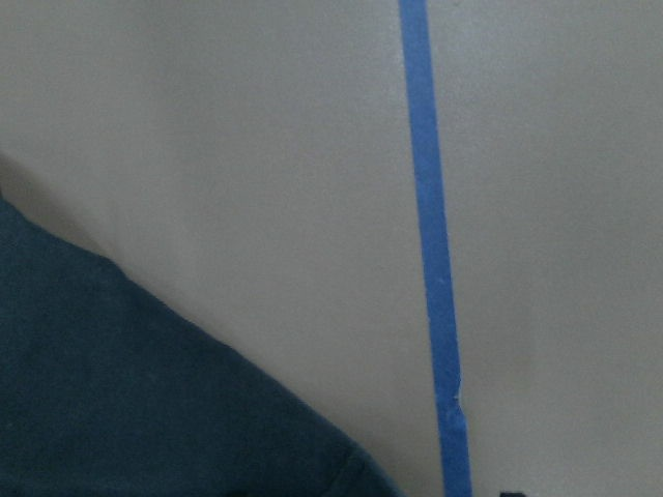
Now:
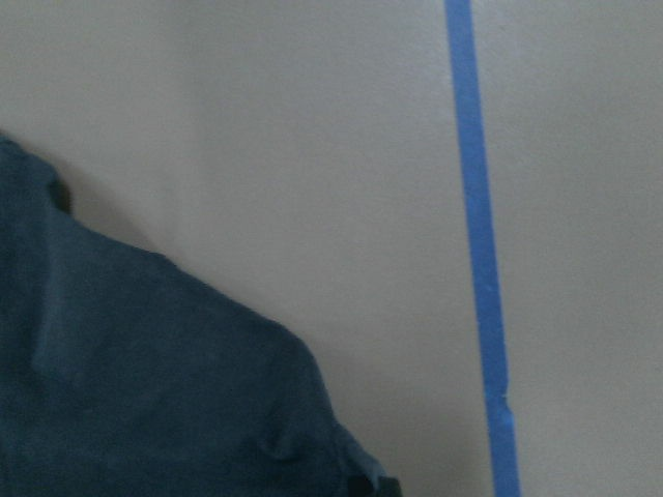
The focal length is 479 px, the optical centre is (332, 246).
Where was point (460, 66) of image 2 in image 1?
[412, 45]
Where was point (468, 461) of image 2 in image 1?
[417, 468]
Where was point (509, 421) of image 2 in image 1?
[461, 425]
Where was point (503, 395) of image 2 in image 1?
[455, 396]
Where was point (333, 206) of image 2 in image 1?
[276, 192]
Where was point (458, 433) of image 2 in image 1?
[407, 437]
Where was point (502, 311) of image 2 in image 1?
[455, 305]
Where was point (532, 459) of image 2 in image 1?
[486, 465]
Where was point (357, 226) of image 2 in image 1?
[302, 213]
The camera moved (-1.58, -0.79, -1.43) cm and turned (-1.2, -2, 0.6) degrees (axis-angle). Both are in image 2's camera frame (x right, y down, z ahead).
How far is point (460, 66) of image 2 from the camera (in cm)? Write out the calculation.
Same point in image 1: (412, 45)
Lens distortion: small
With the camera's turn undone = (412, 45) rotated by (1.2, 2, -0.6) degrees = (428, 31)
Parallax in y = 31 - 66 = -35 px
Pixels from centre = 31 - 246 = -215 px
Depth = (focal length * move down - pixels from centre * move ahead) / parallax = (479 * (-0.79) - (-215) * (-1.43)) / (-35) = (-378.41 - 307.45) / (-35) = -685.86 / (-35) = 19.6 cm
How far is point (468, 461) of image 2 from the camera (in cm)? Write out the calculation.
Same point in image 1: (417, 468)
Lens distortion: small
With the camera's turn undone = (417, 468) rotated by (1.2, 2, -0.6) degrees = (436, 456)
Parallax in x = 436 - 468 = -32 px
Pixels from centre = 436 - 332 = 104 px
Depth = (focal length * move right - pixels from centre * move ahead) / parallax = (479 * (-1.58) - 104 * (-1.43)) / (-32) = (-756.82 - (-148.72)) / (-32) = -608.1 / (-32) = 19.0 cm
